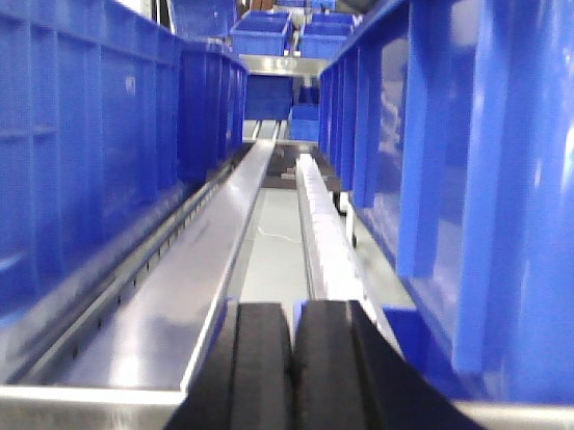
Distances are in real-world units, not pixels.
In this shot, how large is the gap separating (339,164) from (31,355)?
1.621 feet

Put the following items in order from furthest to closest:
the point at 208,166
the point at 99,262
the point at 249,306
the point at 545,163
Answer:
the point at 208,166
the point at 99,262
the point at 545,163
the point at 249,306

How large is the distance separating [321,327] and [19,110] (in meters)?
0.20

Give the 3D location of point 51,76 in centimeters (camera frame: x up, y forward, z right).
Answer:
(7.0, 26.0, -11.9)

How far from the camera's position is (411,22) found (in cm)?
26.2

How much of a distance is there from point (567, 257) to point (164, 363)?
15.4 cm

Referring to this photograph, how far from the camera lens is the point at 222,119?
73.1 cm

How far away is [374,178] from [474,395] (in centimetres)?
23.0

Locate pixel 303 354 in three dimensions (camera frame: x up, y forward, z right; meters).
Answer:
(-0.024, 0.091, 0.003)

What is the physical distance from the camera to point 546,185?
16.8 centimetres

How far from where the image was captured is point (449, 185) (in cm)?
24.0

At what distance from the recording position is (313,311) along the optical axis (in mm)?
105

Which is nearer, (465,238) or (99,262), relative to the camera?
(465,238)

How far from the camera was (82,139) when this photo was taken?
0.30 meters

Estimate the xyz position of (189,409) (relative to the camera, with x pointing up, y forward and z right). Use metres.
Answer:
(-0.028, 0.076, -0.014)

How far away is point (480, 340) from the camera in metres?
0.20

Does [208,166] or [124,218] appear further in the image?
[208,166]

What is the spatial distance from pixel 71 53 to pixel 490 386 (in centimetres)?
26.1

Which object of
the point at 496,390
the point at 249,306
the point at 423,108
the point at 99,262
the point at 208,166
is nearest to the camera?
the point at 249,306

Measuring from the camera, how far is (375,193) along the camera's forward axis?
424 mm

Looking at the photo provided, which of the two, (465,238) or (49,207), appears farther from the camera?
(49,207)

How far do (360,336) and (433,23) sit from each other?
7.71 inches

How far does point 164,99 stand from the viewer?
514 mm
